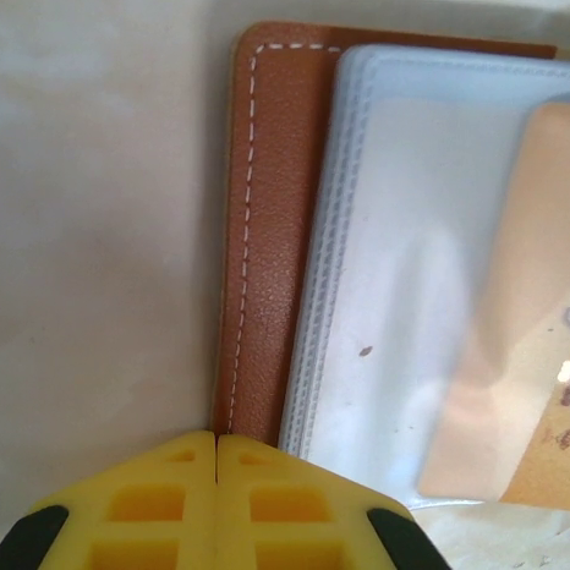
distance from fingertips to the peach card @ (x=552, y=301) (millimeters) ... 75
